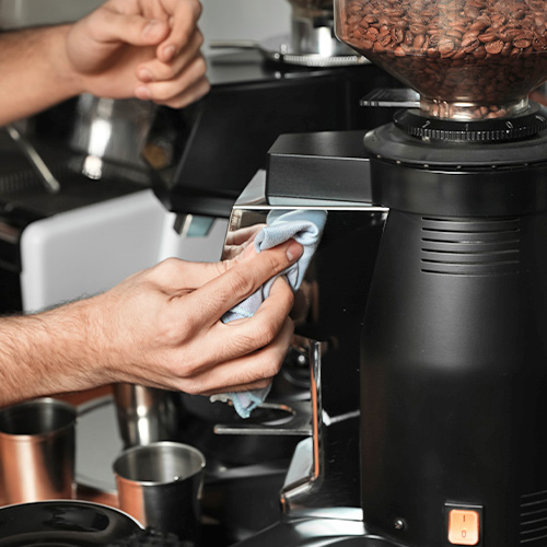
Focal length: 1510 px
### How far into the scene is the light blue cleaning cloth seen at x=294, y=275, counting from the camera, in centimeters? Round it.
Around 107 centimeters.

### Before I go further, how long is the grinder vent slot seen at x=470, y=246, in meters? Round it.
Around 0.06 meters.

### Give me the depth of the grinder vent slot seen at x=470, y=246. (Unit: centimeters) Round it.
Around 99 centimeters.

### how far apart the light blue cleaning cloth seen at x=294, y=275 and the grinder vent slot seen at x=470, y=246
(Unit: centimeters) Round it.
Around 14 centimeters.

